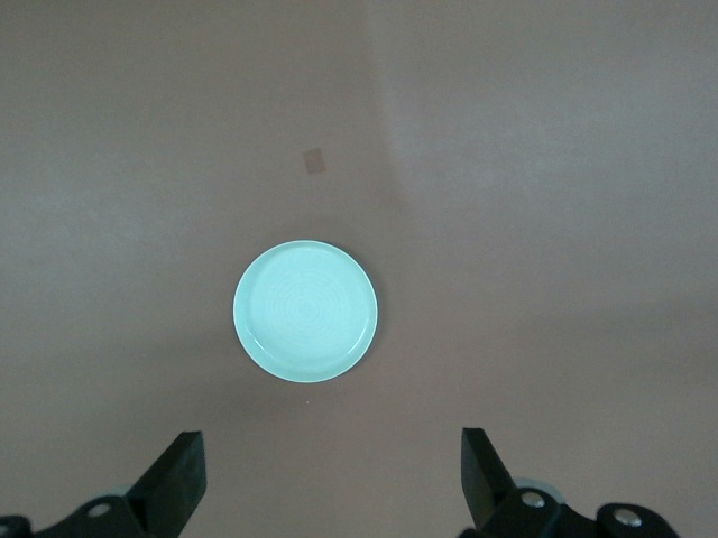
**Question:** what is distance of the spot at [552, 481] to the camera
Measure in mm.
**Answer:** roughly 589 millimeters

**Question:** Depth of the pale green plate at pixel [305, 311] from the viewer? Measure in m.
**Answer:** roughly 0.572 meters

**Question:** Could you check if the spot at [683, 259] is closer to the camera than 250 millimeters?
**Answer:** no

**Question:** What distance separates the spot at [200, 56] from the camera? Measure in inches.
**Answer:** roughly 21.4 inches

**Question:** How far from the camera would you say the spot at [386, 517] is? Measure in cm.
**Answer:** roughly 59.7 centimeters

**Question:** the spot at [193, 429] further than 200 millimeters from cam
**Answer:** yes

